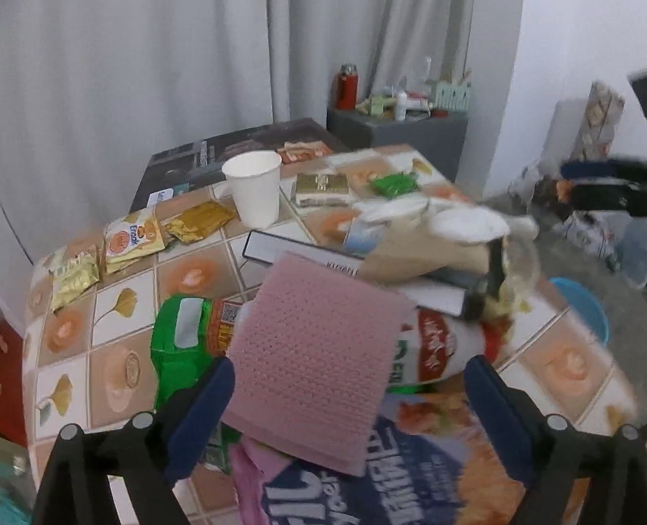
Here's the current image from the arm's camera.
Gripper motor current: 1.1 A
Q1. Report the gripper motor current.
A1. The gripper motor current is 1.1 A.

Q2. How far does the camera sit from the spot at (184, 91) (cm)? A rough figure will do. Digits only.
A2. 83

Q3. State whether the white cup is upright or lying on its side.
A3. The white cup is standing upright.

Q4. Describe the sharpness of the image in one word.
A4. Soft

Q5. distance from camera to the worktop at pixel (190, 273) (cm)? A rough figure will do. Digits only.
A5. 33

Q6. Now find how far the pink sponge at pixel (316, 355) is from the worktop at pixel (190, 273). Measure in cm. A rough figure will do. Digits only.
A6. 24

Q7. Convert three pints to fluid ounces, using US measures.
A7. 48 US fluid ounces

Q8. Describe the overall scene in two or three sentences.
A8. A table with a tile-patterned cover is crowded with snack packets, plastic bags, a white cup and a pink textured cloth or pad. Dark gripper parts reach in from the bottom of the view. Behind the table are pale curtains and a grey stand holding a red bottle and other small items.

